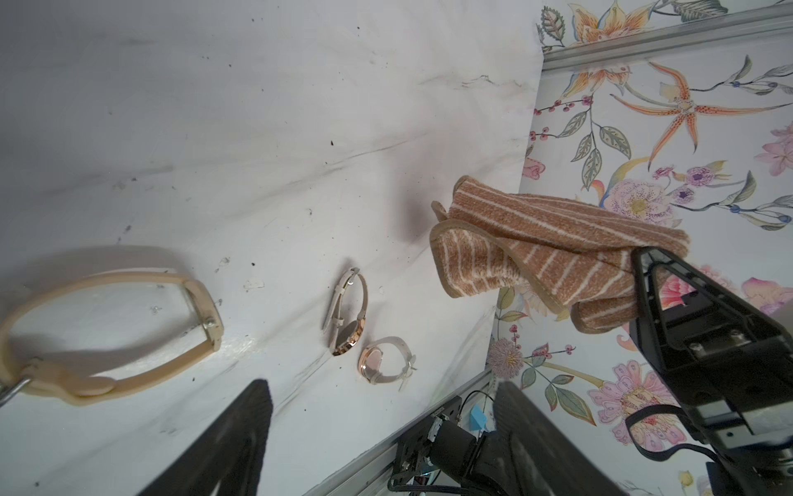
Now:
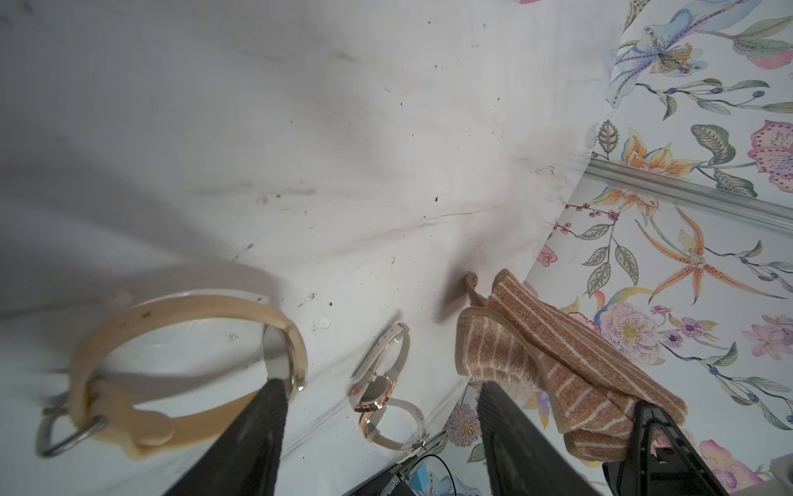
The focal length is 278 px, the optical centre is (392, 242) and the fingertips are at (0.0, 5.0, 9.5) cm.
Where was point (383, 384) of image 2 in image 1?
[353, 325]
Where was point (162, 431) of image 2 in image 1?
[101, 384]
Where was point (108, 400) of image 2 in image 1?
[39, 367]
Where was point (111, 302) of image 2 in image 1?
[12, 297]
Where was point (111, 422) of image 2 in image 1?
[37, 377]
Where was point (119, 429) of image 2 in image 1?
[49, 383]
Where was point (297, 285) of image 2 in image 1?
[203, 253]
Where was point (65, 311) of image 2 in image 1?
out of view
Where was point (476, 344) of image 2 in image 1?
[454, 262]
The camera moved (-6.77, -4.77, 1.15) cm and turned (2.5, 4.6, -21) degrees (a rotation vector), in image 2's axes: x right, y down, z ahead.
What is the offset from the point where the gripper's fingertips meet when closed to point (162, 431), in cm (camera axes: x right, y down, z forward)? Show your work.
Same point in image 1: (101, 384)
Lens distortion: small
With the camera's turn undone = (101, 384) rotated by (-2.5, -4.6, 21) degrees = (5, 282)
Shift in x = 5 − 162 = -157 px
Pixels from centre = 5 − 392 = -387 px
Depth = (focal length × move right − pixels from centre × move ahead) ÷ shift = (278 × (-6.77) − (-387) × 1.15) ÷ (-157) = (-1882.06 − (-445.05)) ÷ (-157) = -1437.01 ÷ (-157) = 9.2 cm
Right of the camera ≈ -7.6 cm
Down from the camera ≈ 5.9 cm
From the fingertips = (right, down, depth) − fingertips = (-7.6, 5.9, 9.2) − (0.0, 5.0, 9.5) = (-7.6, 0.9, -0.3) cm
If I closed now, would that point be between the fingertips? no
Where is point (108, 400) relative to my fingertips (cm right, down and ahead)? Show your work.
Same point in image 1: (39, 367)
Lens distortion: small
With the camera's turn undone = (39, 367) rotated by (-2.5, -4.6, 21) degrees = (-59, 239)
Shift in x = -59 − 108 = -167 px
Pixels from centre = -59 − 392 = -451 px
Depth = (focal length × move right − pixels from centre × move ahead) ÷ shift = (278 × (-6.77) − (-451) × 1.15) ÷ (-167) = (-1882.06 − (-518.65)) ÷ (-167) = -1363.41 ÷ (-167) = 8.2 cm
Right of the camera ≈ -8.5 cm
Down from the camera ≈ 4.3 cm
From the fingertips = (right, down, depth) − fingertips = (-8.5, 4.3, 8.2) − (0.0, 5.0, 9.5) = (-8.5, -0.7, -1.3) cm
If I closed now, would that point be between the fingertips? no
